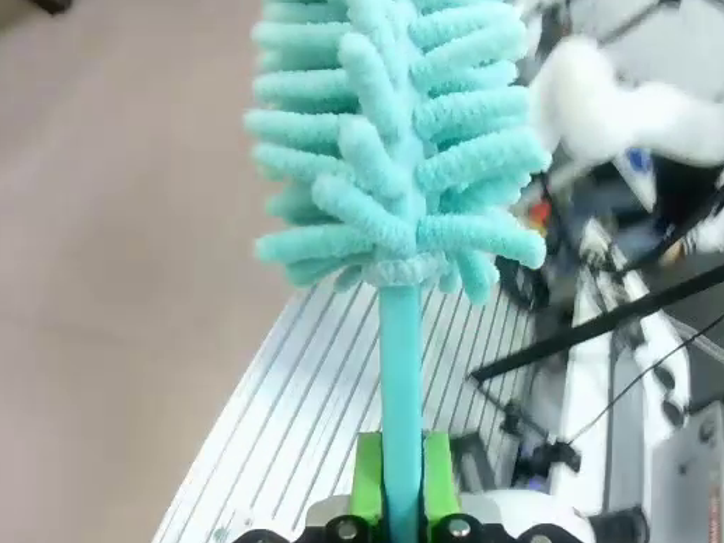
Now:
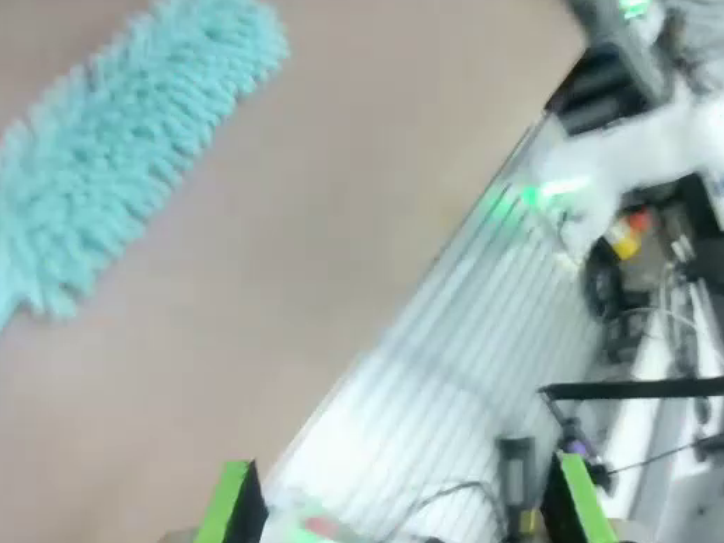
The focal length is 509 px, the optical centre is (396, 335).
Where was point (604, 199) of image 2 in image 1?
hidden
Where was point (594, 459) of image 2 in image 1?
[548, 438]
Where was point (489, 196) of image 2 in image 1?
hidden
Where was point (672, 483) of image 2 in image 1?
[648, 449]
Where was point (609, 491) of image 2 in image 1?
[576, 467]
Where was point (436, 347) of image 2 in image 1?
[357, 362]
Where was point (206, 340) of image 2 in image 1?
[111, 358]
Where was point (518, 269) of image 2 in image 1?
hidden
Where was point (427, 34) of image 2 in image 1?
hidden
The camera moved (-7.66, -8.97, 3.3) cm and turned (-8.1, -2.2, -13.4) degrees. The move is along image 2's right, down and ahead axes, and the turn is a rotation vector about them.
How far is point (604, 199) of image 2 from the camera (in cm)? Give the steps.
Same point in image 1: hidden, so can't triangulate
Depth ≈ 80.9 cm
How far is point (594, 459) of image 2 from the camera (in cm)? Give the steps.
Same point in image 1: (548, 438)
Lens distortion: too large to triangulate
Depth ≈ 77.4 cm
